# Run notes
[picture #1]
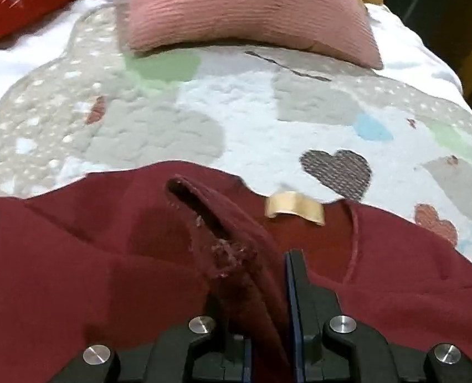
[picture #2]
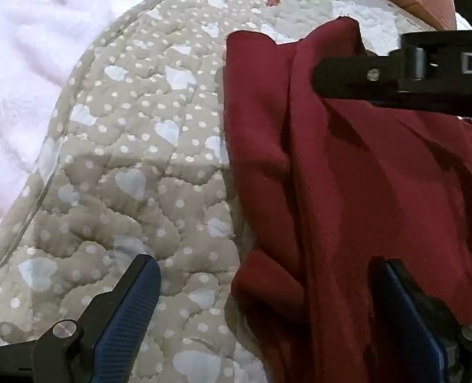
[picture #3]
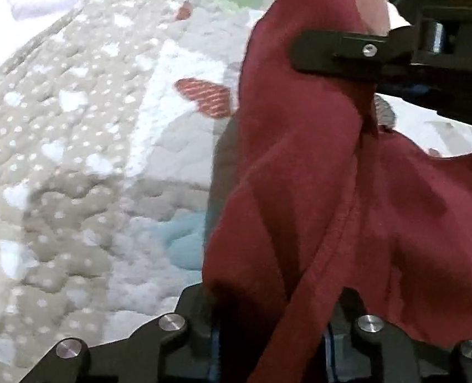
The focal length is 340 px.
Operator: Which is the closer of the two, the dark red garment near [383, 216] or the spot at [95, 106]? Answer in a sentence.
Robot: The nearer one is the spot at [95, 106].
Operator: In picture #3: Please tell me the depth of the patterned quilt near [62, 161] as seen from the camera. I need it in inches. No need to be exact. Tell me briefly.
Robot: 6 inches from the camera.
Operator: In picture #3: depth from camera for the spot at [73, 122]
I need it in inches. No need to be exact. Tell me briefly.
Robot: Roughly 7 inches.
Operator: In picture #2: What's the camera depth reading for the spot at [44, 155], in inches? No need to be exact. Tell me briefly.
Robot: Roughly 4 inches from the viewpoint.
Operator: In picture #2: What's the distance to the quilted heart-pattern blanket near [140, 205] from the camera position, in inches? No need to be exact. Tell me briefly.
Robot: Close to 5 inches.
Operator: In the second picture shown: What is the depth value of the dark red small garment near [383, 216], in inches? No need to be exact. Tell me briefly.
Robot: Approximately 5 inches.
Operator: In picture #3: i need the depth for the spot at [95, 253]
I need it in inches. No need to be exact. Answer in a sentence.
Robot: The spot at [95, 253] sits about 5 inches away.
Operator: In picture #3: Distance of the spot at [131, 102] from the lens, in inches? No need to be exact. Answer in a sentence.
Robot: The depth is 8 inches.
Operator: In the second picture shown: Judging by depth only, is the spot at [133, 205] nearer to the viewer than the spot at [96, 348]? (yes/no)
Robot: No.
